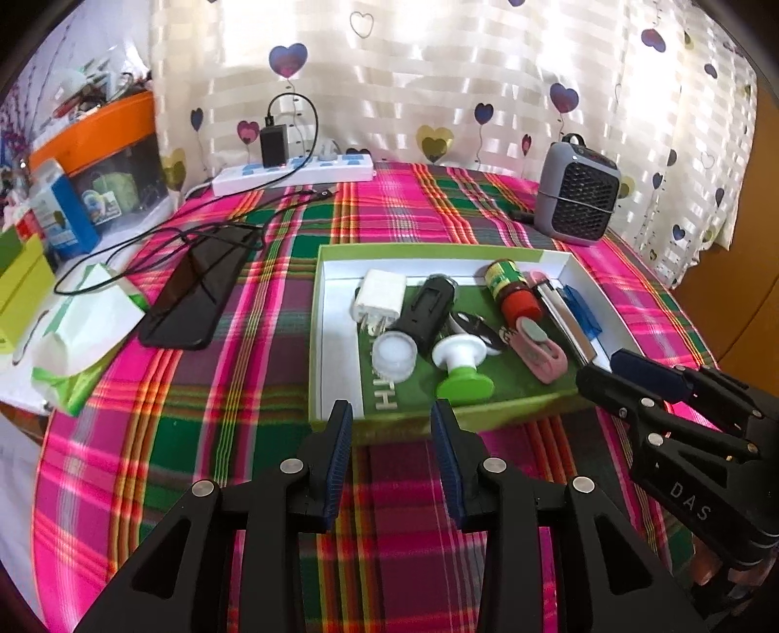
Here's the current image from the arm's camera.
Operator: From the gripper camera's point of view, where exactly is the white-and-green suction knob? Please answer with x, y, z in cm using the axes x right, y down, z forward.
Robot: (4.0, 2.1, 16.2)
Operator: so where's the black phone relative to the camera? x, y, z please, in cm, axes x right, y down, z forward.
Robot: (-16.8, -3.4, 21.9)
Operator: Express the location of the pink clip relative to the camera as a 3D vector in cm, with the axes being x right, y down, z forward.
Robot: (10.1, 1.2, 18.6)
Operator: Roughly where is the white plug relative to the camera, in cm? Use x right, y down, z forward for the axes and give x, y, z.
Robot: (-0.6, -2.5, 20.9)
Operator: What is the position of the white power strip expressed in the camera frame? Axes: x right, y down, z forward. Answer in cm.
Robot: (-7.0, -23.3, 39.4)
Operator: Provide the 3D position vector of the grey fan heater in the camera's frame, axes x right, y down, z forward, in cm.
Robot: (22.7, -16.2, 28.5)
